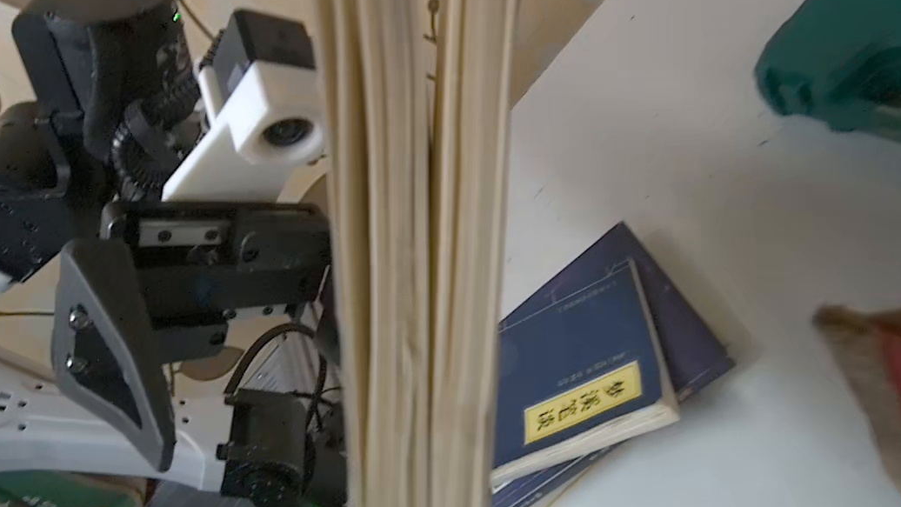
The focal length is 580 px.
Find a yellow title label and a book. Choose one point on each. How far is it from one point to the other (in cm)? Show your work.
Yellow title label: at (612, 389), depth ≈ 39.9 cm
Book: at (699, 360), depth ≈ 38.0 cm
Offset in the image plane ≈ 5.4 cm
Depth offset = 39.9 - 38.0 = 1.9 cm
Distance = sqrt(offset in the image plane^2 + depth offset^2) = sqrt(5.4^2 + 1.9^2) = 5.7 cm
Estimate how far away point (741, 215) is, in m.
0.441
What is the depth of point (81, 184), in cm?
31.4
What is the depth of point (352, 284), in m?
0.067
